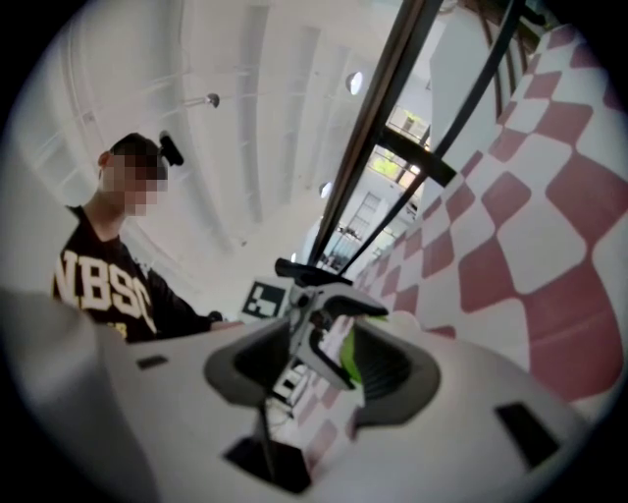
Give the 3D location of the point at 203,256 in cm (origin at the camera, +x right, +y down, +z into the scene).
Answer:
(-306.9, 23.1, 340.4)

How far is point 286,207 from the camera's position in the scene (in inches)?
224.35

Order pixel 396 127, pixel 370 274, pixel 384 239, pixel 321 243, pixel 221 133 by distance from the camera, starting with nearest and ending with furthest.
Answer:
1. pixel 370 274
2. pixel 321 243
3. pixel 221 133
4. pixel 396 127
5. pixel 384 239

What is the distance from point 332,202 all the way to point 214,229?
387.8 cm

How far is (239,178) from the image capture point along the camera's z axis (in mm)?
3304

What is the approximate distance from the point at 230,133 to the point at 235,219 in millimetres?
2354

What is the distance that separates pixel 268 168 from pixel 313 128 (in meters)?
2.059

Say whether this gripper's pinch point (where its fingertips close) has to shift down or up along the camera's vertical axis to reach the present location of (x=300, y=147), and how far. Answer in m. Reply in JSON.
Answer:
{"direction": "up", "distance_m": 3.289}

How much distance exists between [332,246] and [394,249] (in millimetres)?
5447

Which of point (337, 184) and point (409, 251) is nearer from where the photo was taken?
point (409, 251)

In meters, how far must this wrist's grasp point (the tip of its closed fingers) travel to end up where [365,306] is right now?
0.144

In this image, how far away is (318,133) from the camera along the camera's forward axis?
440.8 centimetres

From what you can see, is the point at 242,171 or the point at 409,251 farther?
the point at 242,171

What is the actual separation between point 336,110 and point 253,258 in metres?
6.163

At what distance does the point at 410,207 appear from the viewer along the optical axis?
24.527ft

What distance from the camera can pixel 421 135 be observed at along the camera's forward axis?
481.9 cm

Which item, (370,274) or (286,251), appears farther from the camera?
(286,251)

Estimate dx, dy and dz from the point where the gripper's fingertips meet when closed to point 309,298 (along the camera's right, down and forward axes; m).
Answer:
(-0.006, 0.026, 0.122)

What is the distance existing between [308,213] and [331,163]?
276.8cm

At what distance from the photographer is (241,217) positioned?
13.790 ft

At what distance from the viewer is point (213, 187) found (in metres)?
2.508

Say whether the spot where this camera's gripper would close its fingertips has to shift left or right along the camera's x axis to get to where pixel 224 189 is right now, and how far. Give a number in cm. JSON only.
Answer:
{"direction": "left", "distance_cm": 221.2}

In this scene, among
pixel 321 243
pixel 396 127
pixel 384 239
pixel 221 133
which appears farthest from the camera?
pixel 384 239

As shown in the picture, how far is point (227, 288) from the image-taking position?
458.8 centimetres

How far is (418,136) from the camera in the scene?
4907mm

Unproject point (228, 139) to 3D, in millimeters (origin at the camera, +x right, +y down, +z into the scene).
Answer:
(-1834, -2237, 2349)

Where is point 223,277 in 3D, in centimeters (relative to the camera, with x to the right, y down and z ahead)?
(-317.2, 98.1, 443.0)
